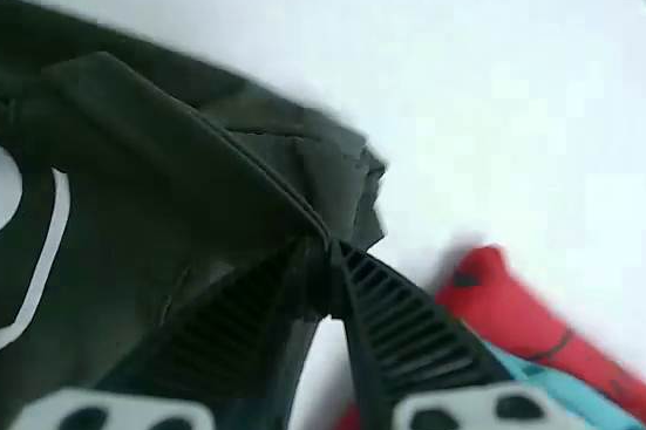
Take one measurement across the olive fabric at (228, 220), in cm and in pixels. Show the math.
Real size ≈ 13.5 cm
Edges: (11, 220), (376, 220)
Size in pixels = 376 − 11 = 365 px
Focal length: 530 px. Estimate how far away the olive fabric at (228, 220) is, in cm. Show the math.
Distance = focal length × real size / size in pixels = 530 × 13.5 / 365 = 19.6 cm
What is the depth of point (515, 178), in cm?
24.7
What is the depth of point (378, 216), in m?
0.23
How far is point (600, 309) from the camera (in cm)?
25.3
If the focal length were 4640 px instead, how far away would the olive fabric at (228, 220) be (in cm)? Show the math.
Distance = focal length × real size / size in pixels = 4640 × 13.5 / 365 = 171.6 cm
